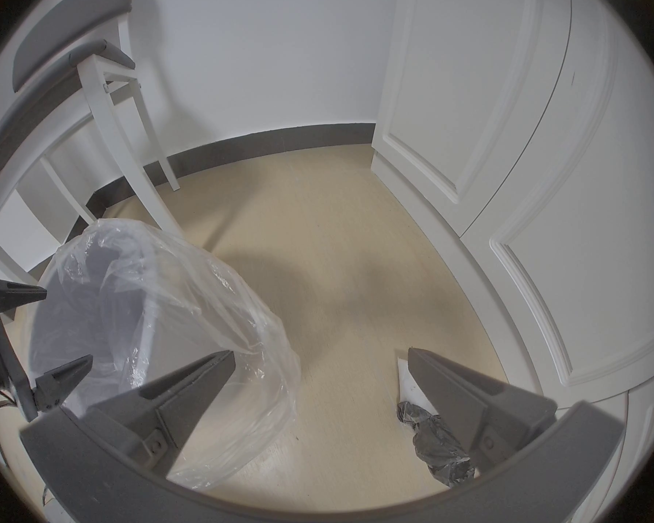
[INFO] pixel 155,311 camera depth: 8.9 centimeters
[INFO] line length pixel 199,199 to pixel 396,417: 72.0 centimeters
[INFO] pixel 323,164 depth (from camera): 61.9 centimeters
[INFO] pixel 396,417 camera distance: 24.7 centimeters
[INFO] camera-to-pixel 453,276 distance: 39.9 centimeters
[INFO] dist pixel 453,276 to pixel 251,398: 48.3 centimeters
